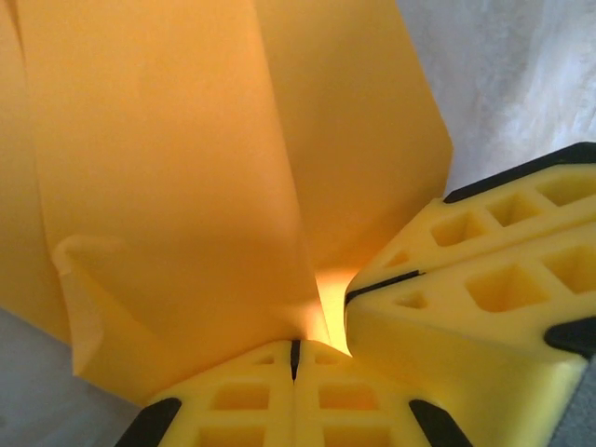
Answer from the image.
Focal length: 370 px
Quick sanity check: is the paper at pixel column 185, row 158 closer than 100 millimeters to the end effector tips? Answer yes or no. -> yes
